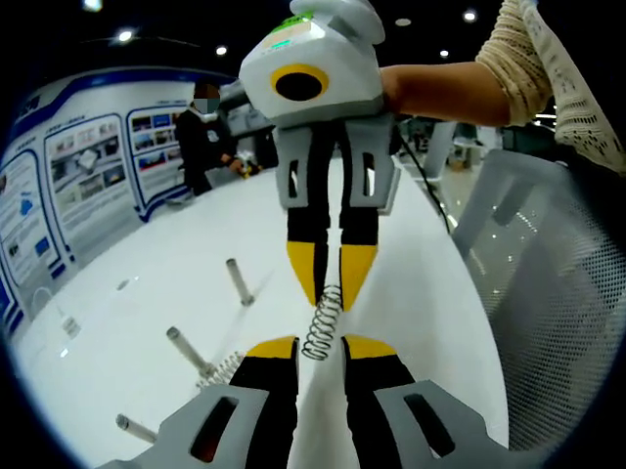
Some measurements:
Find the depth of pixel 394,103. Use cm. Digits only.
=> 13
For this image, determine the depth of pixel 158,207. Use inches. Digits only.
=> 70
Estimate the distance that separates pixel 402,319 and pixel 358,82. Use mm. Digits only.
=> 188
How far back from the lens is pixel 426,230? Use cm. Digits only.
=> 32
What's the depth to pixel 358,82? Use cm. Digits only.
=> 8
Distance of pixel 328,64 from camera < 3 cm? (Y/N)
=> N.
